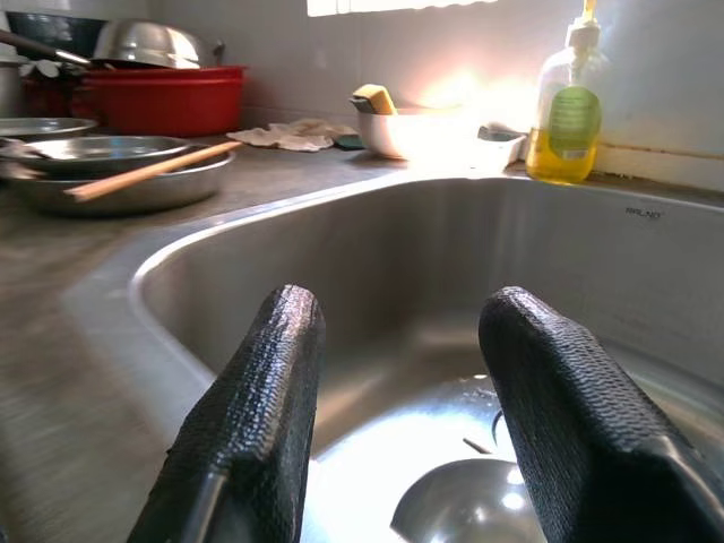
Question: How far does the camera sit from the steel bowl near column 476, row 516? Roughly is fine.
Answer: About 30 centimetres

Question: the surface at column 41, row 316 vs the surface at column 145, row 59, which is further away
Answer: The surface at column 145, row 59

Question: Is the surface at column 221, row 402 less than 3 centimetres away from where the picture was taken?
Answer: No

Question: Let me know how far beyond the surface at column 481, row 326 the surface at column 591, row 65 sits along the viewing direction. Roughly is fine.
Answer: About 35 centimetres

Question: What's the distance to the surface at column 481, row 143 from the camera position? Roughly is fine.
Answer: About 53 centimetres

